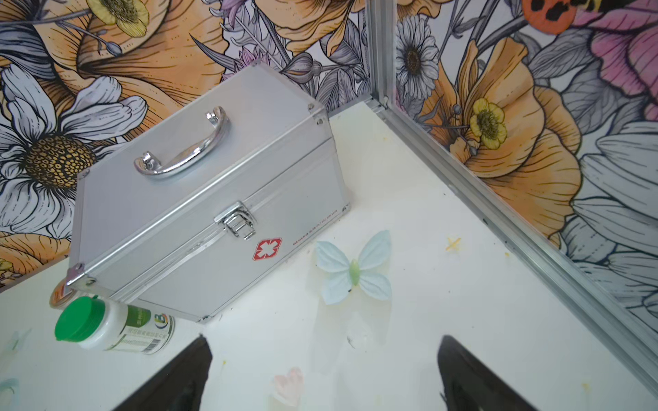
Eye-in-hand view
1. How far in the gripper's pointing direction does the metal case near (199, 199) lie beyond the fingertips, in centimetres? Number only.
12.1
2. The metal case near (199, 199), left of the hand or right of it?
left
